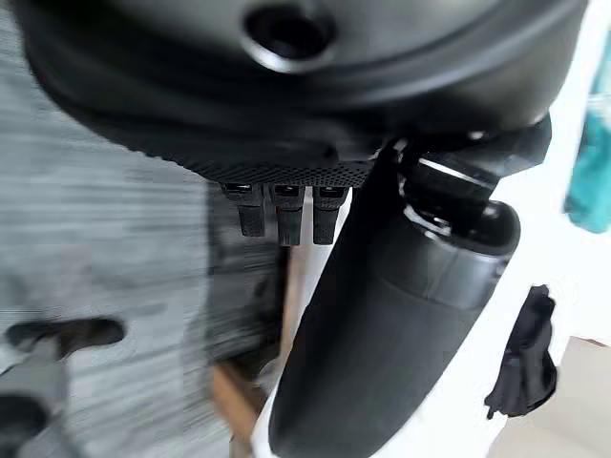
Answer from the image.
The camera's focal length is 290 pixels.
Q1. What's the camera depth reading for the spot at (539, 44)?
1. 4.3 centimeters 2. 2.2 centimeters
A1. 1

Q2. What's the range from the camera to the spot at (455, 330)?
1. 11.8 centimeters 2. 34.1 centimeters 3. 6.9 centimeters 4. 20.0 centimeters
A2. 3

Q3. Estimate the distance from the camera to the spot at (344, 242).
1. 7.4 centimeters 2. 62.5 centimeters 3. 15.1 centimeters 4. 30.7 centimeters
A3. 1

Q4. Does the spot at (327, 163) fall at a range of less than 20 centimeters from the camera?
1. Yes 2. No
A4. 1

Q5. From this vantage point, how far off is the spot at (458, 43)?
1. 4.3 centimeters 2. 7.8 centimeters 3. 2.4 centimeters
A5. 1

